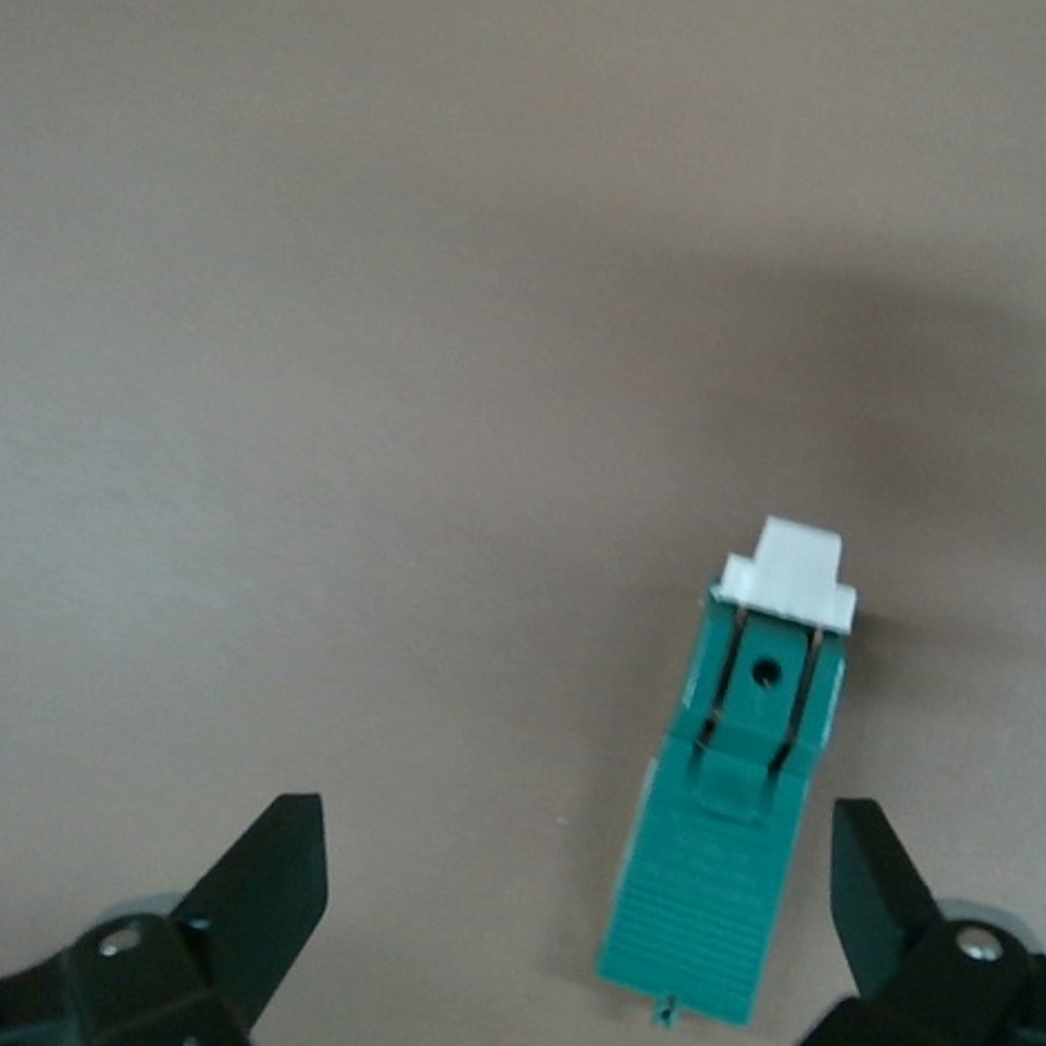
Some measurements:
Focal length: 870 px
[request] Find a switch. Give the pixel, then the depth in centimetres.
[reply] (x=737, y=849), 23.8 cm
